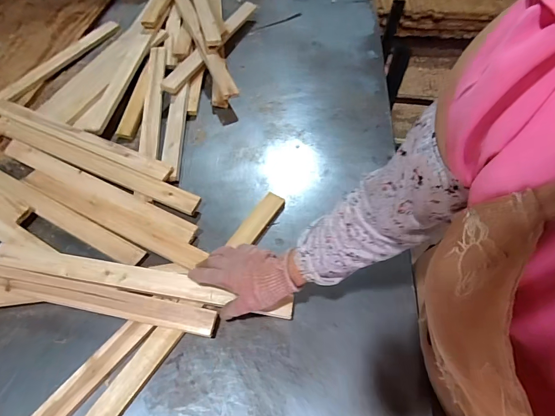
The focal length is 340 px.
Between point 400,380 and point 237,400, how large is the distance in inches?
9.72

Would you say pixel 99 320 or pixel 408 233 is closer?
pixel 408 233

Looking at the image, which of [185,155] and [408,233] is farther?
[185,155]

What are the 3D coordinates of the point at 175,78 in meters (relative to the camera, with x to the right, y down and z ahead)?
(-0.259, -0.330, 0.868)

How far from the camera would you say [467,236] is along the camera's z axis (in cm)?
24.7

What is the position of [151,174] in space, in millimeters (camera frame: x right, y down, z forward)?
(-260, -70, 706)

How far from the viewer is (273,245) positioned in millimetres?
657

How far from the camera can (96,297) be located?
55.8cm

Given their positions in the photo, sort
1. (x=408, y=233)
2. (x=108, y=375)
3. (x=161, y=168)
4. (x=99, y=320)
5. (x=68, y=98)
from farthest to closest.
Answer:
1. (x=68, y=98)
2. (x=161, y=168)
3. (x=99, y=320)
4. (x=108, y=375)
5. (x=408, y=233)

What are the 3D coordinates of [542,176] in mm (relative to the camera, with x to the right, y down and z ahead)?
(140, -17, 181)

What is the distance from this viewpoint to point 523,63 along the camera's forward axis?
166 millimetres

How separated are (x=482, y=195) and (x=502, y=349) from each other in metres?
0.095

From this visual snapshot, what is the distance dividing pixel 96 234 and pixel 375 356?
54.1cm

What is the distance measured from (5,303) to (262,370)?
43.9 centimetres

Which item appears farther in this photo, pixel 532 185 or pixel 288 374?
pixel 288 374

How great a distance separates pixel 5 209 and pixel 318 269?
2.004 ft

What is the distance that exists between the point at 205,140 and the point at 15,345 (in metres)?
0.525

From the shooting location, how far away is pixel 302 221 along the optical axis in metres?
0.683

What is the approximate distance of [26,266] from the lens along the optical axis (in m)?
0.582

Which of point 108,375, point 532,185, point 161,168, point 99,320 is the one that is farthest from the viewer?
point 161,168

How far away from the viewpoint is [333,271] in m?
0.481

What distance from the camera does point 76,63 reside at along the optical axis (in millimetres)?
993

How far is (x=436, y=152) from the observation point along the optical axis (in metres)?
0.273
